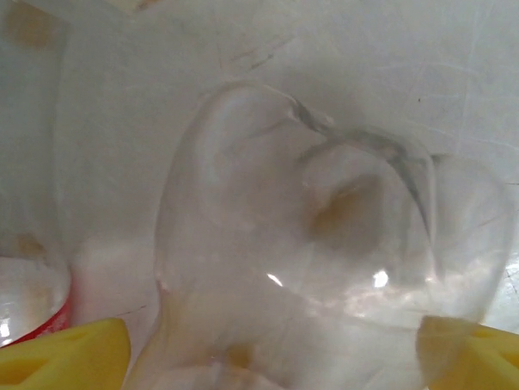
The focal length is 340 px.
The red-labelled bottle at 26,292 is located 11 centimetres from the end effector's fingertips.
